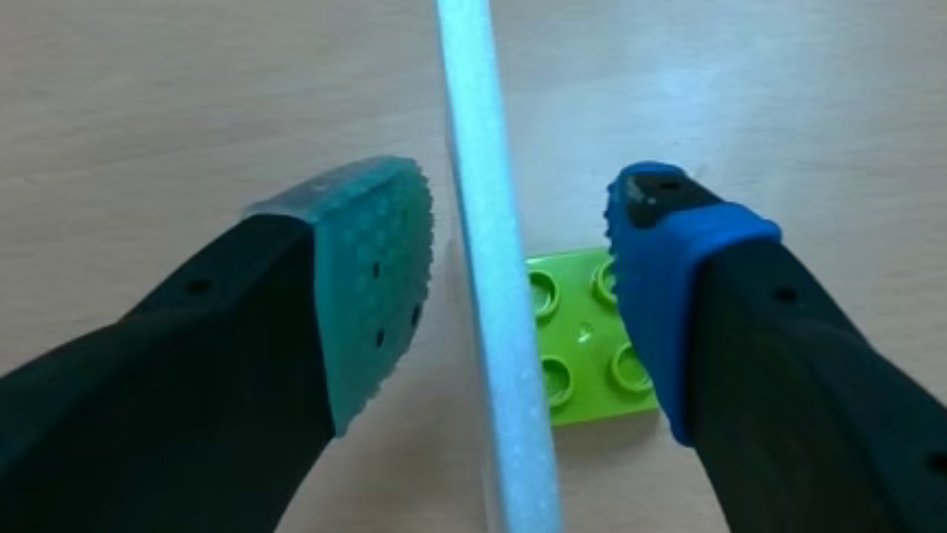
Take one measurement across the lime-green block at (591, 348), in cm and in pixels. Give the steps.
Actual size ≈ 3.3 cm
Edges: (573, 252), (605, 418)
Apparent size = √((605 − 573)² + (418 − 252)²) = 169 px
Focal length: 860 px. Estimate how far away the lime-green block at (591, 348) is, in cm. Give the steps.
Distance = focal length × actual size ÷ apparent size = 860 × 3.3 ÷ 169 = 16.8 cm
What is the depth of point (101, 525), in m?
0.065
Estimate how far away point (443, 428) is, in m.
0.179
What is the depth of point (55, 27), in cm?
19.9
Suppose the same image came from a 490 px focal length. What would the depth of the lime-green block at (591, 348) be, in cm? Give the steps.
Distance = focal length × actual size ÷ apparent size = 490 × 3.3 ÷ 169 = 9.6 cm
